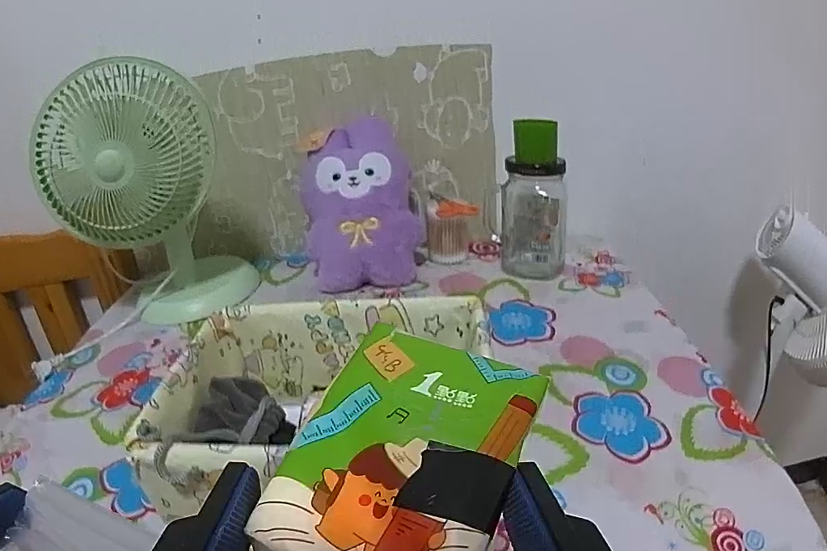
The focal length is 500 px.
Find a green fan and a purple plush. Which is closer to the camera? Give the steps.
Green fan: at (122, 140), depth ~ 41.6 cm
Purple plush: at (364, 231), depth ~ 56.0 cm
Depths: 41.6 < 56.0
Closer to the camera: green fan
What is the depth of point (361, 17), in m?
0.540
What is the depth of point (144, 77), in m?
0.398
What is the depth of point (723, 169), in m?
0.606
